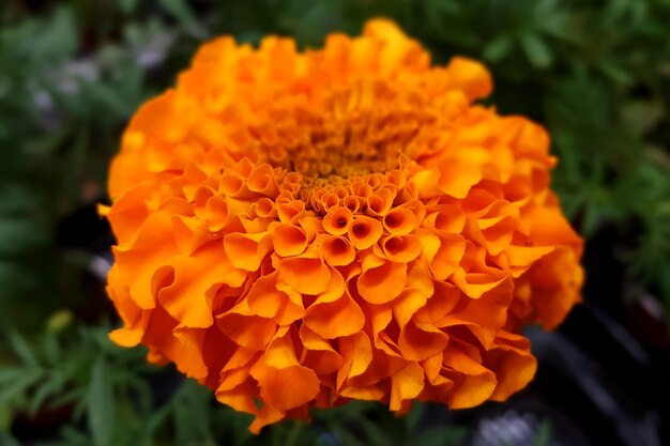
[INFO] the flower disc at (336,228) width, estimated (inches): 3
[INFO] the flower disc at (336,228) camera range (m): 0.17
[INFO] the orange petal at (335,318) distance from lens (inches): 6
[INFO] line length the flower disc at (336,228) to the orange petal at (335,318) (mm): 16
